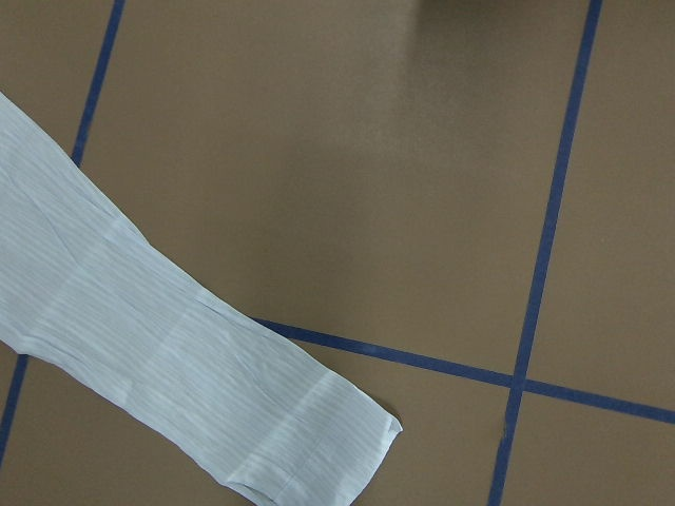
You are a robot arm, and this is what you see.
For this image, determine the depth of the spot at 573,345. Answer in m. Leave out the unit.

0.403

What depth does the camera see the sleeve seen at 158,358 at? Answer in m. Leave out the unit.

0.412

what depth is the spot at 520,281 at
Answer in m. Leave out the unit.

0.408

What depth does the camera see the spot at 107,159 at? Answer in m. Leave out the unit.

0.429

